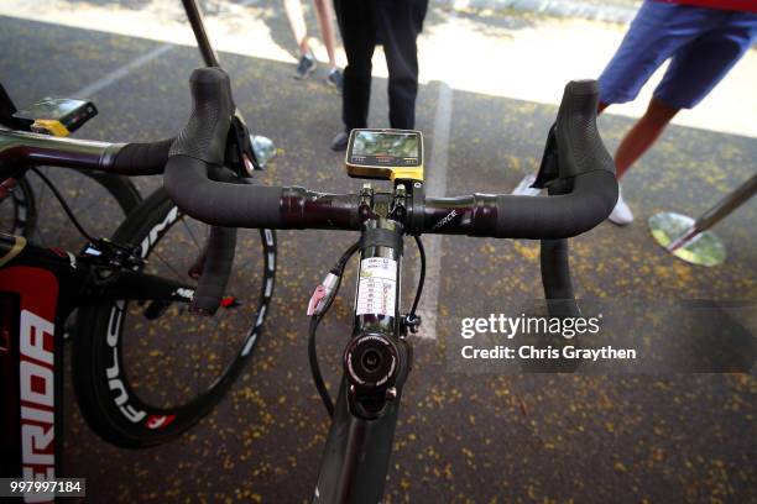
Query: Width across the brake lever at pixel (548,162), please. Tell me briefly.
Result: roughly 1.7 centimetres
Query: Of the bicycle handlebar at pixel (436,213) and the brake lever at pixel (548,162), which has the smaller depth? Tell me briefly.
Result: Going with the bicycle handlebar.
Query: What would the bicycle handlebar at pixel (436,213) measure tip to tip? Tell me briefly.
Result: Approximately 40.0 centimetres.
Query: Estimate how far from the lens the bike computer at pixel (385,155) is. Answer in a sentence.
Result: It's 44.8 centimetres away.
